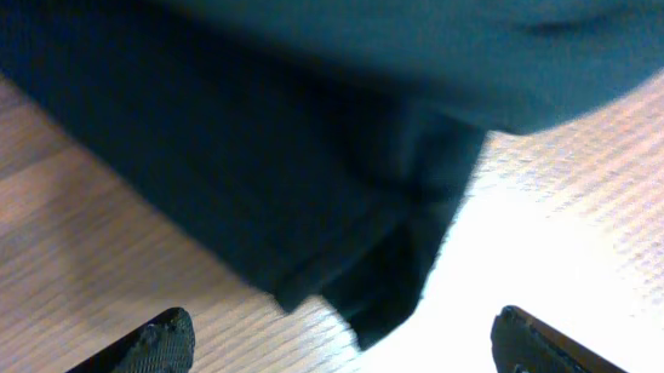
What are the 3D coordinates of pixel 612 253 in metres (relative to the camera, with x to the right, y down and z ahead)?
(0.090, 0.022, 0.122)

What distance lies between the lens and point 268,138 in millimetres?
113

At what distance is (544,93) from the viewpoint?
4.28 inches

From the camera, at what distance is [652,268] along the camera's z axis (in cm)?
12.3

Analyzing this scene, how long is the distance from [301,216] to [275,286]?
0.074 feet

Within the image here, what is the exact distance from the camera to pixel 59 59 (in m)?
0.108

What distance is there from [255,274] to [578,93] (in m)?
0.108

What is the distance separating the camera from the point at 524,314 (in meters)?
0.084

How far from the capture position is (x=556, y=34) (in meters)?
0.106

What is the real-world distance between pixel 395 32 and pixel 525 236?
73mm

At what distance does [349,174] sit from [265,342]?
0.058m

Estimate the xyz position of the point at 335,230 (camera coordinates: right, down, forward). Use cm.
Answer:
(0.1, 1.3, 11.5)

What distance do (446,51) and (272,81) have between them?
0.159 feet

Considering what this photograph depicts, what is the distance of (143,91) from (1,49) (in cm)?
3.7

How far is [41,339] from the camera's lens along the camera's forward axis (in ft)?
0.393

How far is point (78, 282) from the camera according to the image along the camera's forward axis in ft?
0.385

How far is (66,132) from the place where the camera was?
0.364 ft

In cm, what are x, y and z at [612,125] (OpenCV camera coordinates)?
(8.5, -1.9, 11.6)
